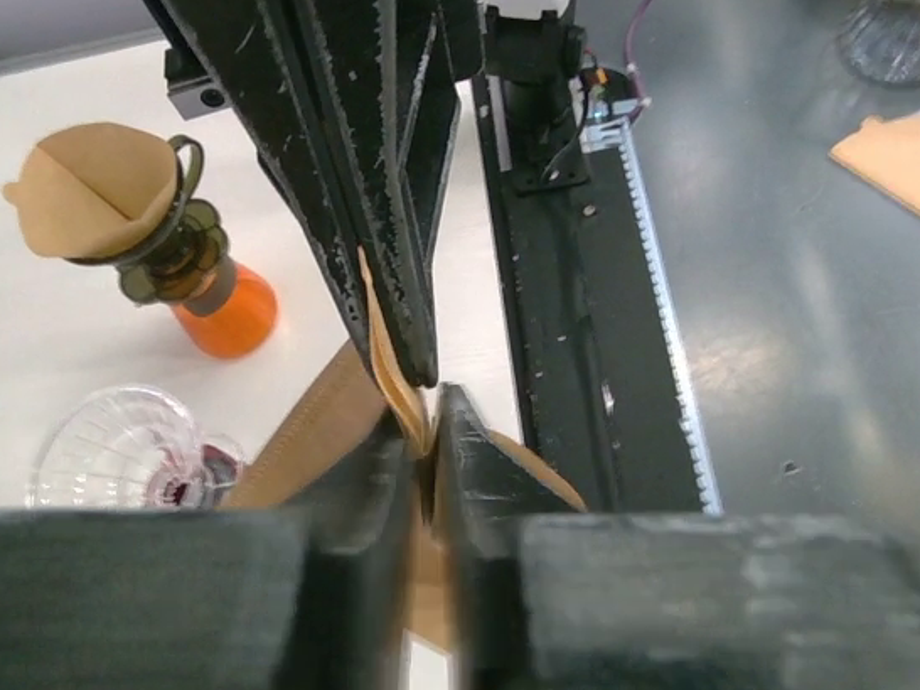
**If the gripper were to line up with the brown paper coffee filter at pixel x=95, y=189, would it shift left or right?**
left

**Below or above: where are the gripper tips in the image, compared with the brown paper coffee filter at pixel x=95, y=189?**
below

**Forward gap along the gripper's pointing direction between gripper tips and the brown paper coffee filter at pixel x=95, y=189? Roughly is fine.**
30 centimetres

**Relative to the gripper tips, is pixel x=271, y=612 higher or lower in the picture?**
lower

